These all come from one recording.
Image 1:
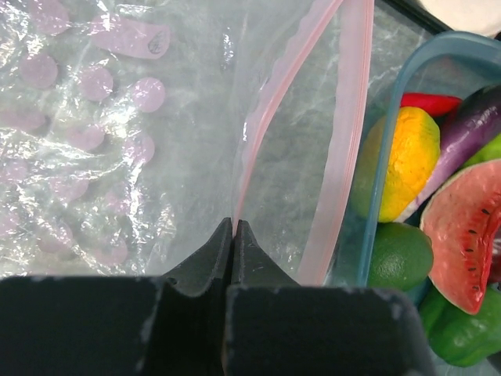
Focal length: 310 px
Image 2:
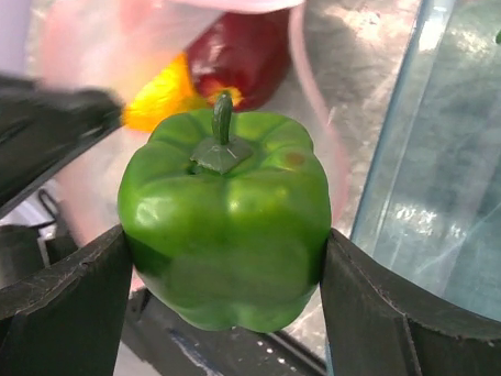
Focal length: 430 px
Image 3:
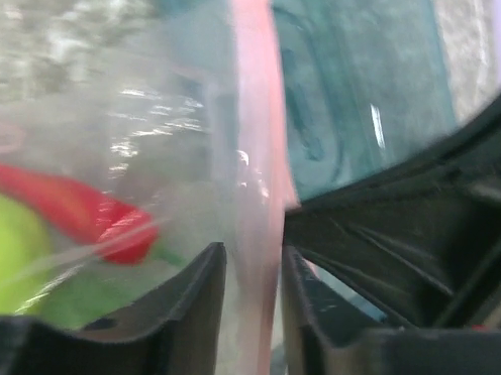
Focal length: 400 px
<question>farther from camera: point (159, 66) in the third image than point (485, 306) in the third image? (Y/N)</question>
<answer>Y</answer>
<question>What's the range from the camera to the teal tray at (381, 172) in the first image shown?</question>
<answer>about 23.8 cm</answer>
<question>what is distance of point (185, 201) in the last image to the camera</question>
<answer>about 31.4 cm</answer>
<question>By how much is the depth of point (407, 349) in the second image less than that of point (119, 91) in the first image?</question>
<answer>17.8 cm</answer>
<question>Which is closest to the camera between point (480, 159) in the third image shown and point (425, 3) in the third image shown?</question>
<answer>point (480, 159) in the third image shown</answer>
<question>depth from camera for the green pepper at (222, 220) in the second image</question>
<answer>about 12.1 cm</answer>
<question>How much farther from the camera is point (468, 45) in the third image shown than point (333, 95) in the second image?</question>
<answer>20.7 cm</answer>
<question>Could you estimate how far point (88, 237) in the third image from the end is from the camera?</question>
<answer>about 24.5 cm</answer>
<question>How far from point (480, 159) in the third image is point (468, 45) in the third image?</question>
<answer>about 49.3 cm</answer>
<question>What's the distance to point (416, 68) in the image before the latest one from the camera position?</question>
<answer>about 28.2 cm</answer>
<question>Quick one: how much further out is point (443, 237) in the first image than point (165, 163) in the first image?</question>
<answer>about 4.2 cm</answer>
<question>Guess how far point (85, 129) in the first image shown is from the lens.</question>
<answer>about 24.0 cm</answer>
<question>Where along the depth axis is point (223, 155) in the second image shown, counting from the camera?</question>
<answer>about 13.3 cm</answer>
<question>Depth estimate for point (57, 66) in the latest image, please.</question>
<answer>about 26.5 cm</answer>
